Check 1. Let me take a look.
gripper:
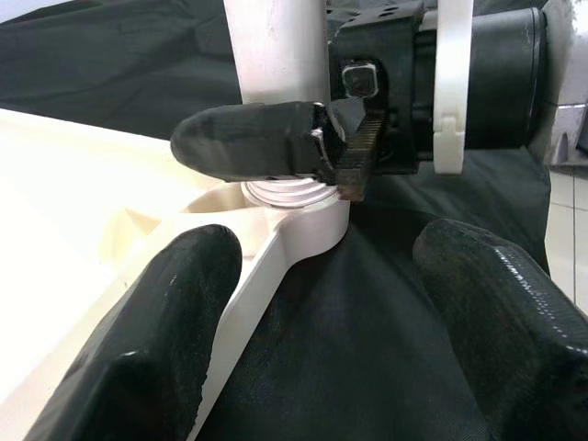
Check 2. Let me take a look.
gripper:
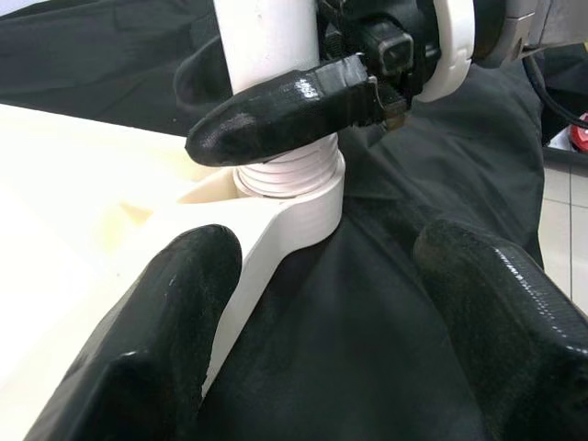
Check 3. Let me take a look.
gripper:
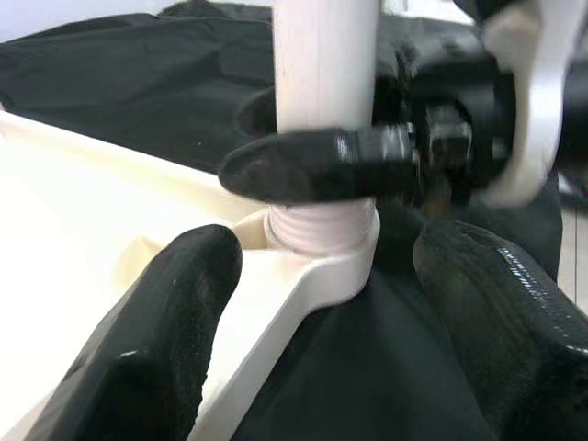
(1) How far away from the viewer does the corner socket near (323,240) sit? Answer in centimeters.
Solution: Around 16.3 cm.
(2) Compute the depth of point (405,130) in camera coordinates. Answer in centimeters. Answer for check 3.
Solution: About 12.0 cm.
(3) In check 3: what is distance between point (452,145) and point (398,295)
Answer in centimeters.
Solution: approx 10.6 cm
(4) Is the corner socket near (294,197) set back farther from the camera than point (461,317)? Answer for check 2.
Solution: Yes
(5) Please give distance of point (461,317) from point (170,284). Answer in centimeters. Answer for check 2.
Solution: The distance is about 5.9 cm.
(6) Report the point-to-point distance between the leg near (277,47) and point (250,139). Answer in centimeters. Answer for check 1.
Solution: They're about 3.4 cm apart.
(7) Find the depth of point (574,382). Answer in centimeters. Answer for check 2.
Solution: 5.4 cm or so.
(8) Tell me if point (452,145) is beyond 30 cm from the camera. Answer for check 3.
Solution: No
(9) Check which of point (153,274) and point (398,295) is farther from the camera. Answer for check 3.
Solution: Farther: point (398,295)
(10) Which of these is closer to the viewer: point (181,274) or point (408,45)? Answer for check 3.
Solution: Point (181,274), I think.
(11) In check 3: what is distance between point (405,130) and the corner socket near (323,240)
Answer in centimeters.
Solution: Looks like 6.2 cm.
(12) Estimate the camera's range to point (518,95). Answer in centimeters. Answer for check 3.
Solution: Somewhere near 10.9 cm.
